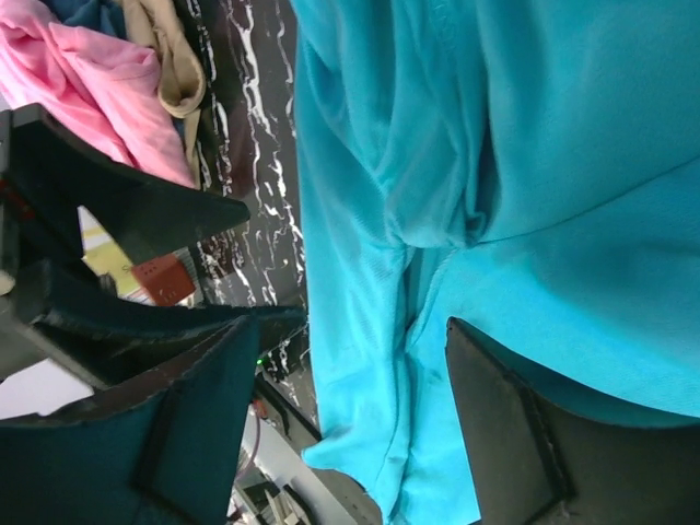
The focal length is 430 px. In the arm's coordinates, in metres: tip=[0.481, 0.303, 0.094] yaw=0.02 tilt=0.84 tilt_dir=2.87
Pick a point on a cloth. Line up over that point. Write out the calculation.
Cloth: pixel (499, 150)
Going straight down, the gripper lands at: (459, 248)
Error right in the image ≈ 0.017 m
Error up in the image ≈ 0.054 m
Image right, in the arm's axes = (cos(yaw), sin(yaw)) = (cos(0.02), sin(0.02)) = (1.000, 0.020)
Image up, in the arm's axes = (-sin(yaw), cos(yaw)) = (-0.020, 1.000)
Move = error right · image right + error up · image up = 0.017 · (1.000, 0.020) + 0.054 · (-0.020, 1.000) = (0.016, 0.054) m
Target = tip + move = (0.481, 0.303) + (0.016, 0.054) = (0.497, 0.357) m
Length of the move = √(0.016² + 0.054²) = 0.056 m
Lined up before moving (within 0.02 m)? 0.056 ≥ 0.02, so no
